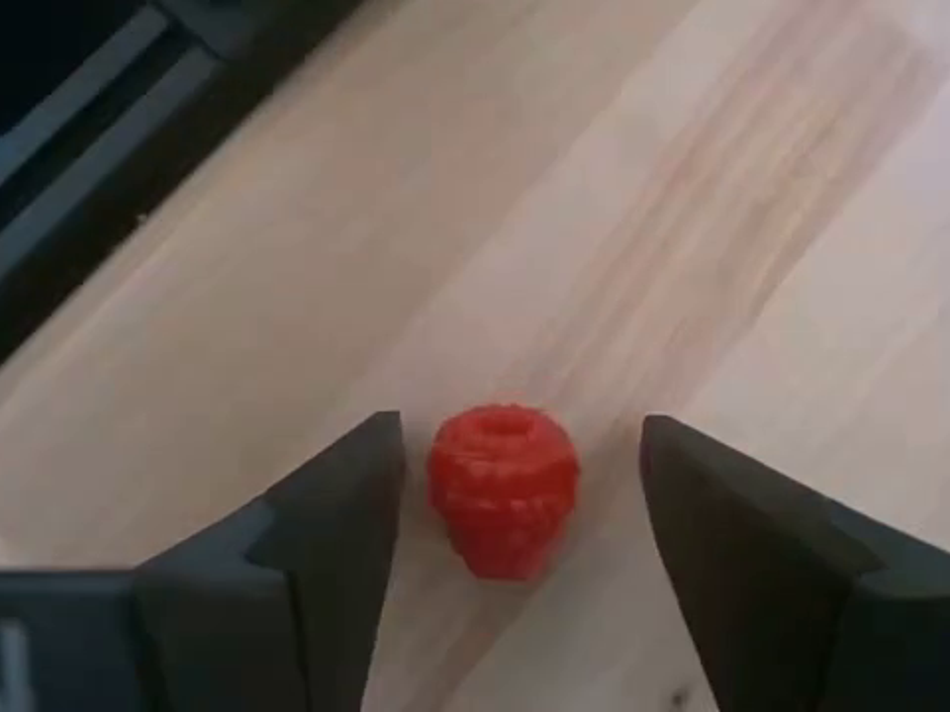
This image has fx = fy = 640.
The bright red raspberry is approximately two centimetres in width.
